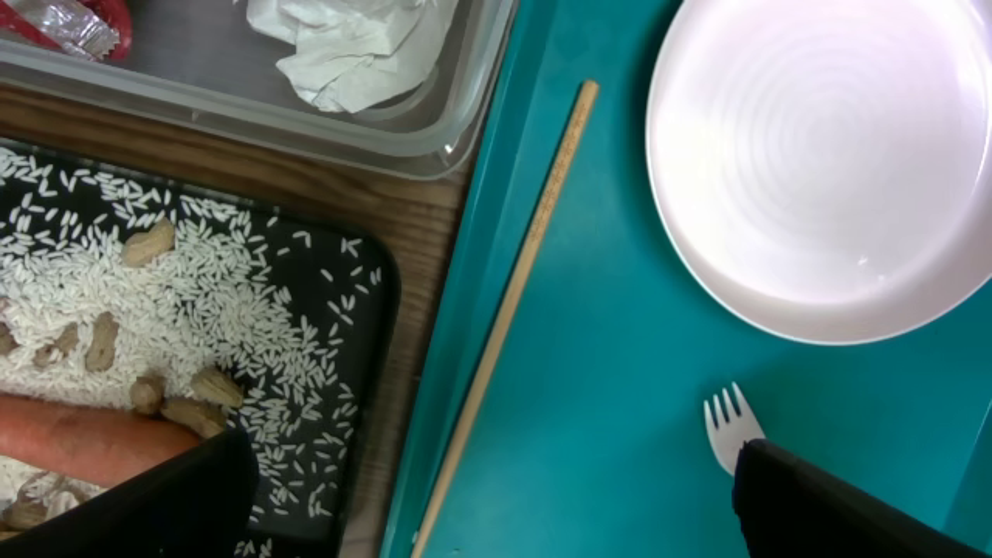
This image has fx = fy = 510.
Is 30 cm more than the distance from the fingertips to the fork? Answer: Yes.
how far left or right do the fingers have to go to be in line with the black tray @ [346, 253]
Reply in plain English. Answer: For the black tray: 6.7 cm left.
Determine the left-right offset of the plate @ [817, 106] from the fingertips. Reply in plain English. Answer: For the plate: 14.5 cm right.
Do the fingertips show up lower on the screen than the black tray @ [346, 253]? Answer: Yes.
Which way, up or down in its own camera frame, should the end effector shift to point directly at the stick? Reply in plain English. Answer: Up, as the camera sees it.
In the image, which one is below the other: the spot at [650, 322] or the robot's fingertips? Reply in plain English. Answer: The robot's fingertips appear below the spot at [650, 322] in the image.
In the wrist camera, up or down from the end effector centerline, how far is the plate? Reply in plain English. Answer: 4.4 cm up in the tool frame.
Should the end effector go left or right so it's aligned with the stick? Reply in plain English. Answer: For the stick, it's right.
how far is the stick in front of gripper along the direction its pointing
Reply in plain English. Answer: 16.0 cm forward.
